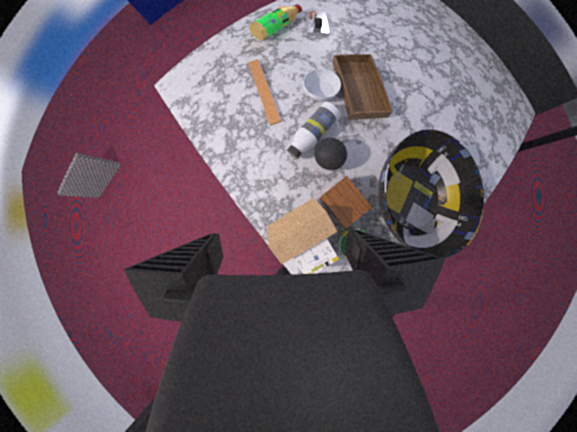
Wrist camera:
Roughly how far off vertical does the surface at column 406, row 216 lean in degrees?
About 90 deg
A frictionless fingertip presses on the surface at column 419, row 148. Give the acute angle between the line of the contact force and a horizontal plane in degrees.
About 27 deg
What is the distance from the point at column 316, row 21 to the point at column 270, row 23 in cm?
About 12 centimetres
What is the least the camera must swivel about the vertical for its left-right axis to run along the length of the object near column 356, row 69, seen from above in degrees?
About 82 deg
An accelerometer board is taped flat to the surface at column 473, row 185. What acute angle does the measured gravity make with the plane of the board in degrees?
About 7 deg
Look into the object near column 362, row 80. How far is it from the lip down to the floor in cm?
About 3 centimetres
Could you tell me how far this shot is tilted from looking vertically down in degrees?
About 5 deg
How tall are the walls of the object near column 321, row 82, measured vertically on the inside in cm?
About 3 centimetres
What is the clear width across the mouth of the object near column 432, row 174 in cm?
About 23 centimetres
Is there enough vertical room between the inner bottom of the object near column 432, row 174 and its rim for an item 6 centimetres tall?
Yes
